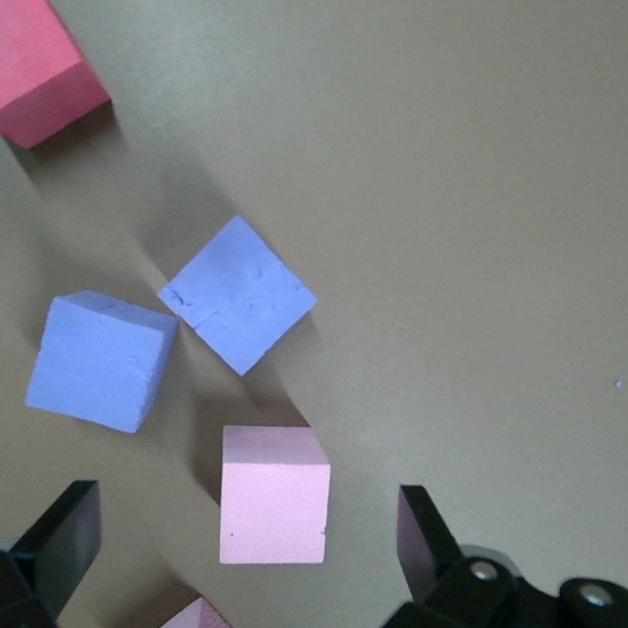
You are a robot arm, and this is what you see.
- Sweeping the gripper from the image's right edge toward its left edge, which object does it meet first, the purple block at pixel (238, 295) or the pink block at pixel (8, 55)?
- the purple block
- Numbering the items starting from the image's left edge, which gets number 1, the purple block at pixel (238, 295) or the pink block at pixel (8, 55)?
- the pink block
